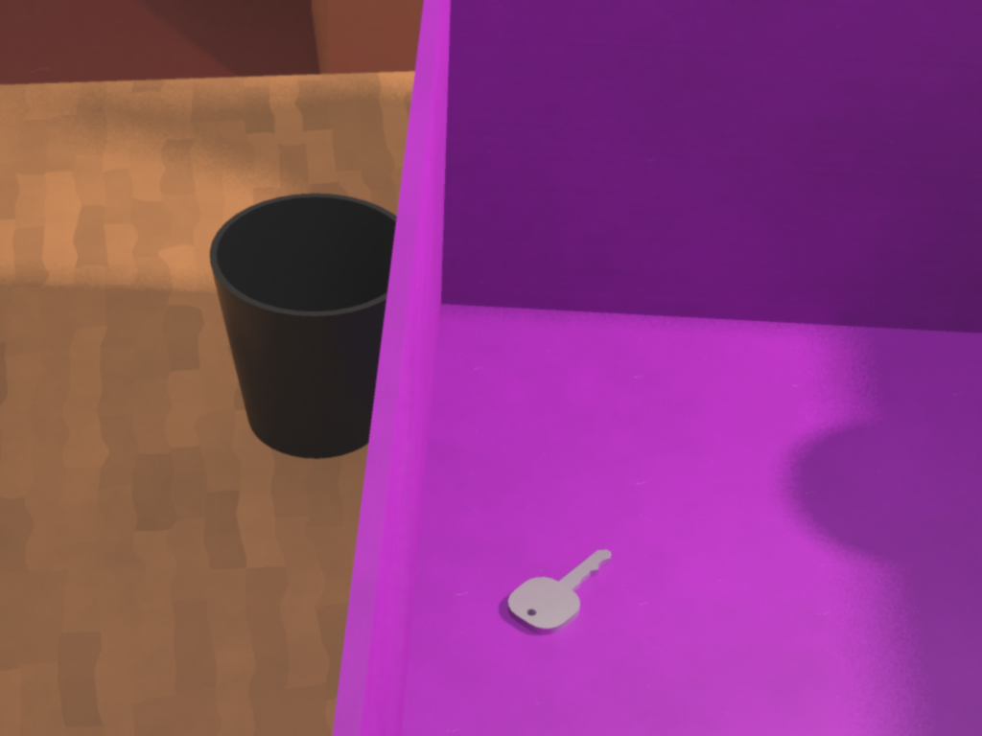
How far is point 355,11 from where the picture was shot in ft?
7.85

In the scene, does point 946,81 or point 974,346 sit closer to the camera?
point 946,81

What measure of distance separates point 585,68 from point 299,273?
158 millimetres

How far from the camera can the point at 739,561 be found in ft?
3.01

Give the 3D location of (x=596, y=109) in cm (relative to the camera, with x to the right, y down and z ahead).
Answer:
(4.7, -11.6, 97.8)

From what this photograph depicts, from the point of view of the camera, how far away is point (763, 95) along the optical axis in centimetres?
97.0

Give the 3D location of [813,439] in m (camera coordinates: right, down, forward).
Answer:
(0.146, 0.032, 0.982)

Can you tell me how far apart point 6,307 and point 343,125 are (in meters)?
0.23

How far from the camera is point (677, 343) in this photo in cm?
103.3

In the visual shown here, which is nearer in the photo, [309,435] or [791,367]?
[309,435]

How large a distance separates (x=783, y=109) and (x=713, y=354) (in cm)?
12.4

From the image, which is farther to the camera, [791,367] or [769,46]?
[791,367]

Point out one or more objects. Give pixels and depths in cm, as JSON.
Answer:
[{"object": "key", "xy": [552, 597], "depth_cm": 89.2}]

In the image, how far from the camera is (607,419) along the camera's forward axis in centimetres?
98.8

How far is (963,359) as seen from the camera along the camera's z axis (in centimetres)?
103.2

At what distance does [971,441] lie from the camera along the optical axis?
98.6cm

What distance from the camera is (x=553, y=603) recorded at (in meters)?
0.89
